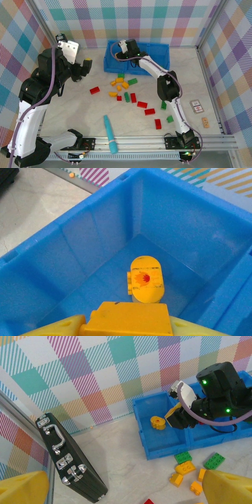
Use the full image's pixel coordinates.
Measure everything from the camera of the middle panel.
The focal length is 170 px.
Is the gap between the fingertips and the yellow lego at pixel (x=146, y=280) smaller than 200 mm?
Yes

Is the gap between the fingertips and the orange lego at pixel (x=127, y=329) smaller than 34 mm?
Yes

